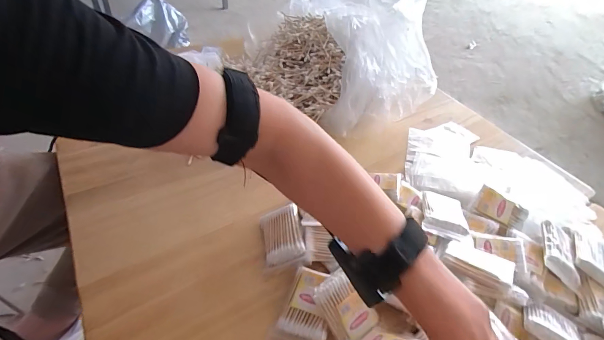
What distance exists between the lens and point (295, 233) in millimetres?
419

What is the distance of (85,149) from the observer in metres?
0.527

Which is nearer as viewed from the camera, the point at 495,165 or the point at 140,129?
the point at 140,129

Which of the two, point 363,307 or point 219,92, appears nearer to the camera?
point 219,92

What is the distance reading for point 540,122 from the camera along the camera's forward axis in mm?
1655

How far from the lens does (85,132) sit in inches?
8.04

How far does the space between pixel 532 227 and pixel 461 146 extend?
18.2cm

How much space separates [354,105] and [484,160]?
0.268 m

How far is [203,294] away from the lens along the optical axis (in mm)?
388

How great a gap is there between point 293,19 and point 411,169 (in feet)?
1.424

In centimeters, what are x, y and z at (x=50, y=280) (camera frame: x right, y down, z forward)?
(-47.2, 20.8, 61.1)

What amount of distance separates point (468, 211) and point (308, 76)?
0.372m

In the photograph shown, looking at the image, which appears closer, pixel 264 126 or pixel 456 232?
pixel 264 126

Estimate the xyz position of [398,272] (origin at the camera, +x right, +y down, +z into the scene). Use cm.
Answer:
(7.0, 7.4, 23.5)

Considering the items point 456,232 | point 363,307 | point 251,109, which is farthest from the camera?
point 456,232

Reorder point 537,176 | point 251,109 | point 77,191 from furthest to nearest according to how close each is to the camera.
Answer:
point 537,176 → point 77,191 → point 251,109

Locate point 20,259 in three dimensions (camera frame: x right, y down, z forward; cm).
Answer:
(-76.4, 24.4, 88.2)

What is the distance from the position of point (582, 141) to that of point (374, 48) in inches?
64.81

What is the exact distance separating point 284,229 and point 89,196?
0.952 feet

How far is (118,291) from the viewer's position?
38.0cm

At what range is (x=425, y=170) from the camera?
551 millimetres

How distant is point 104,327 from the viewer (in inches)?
13.84

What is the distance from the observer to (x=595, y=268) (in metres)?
0.412
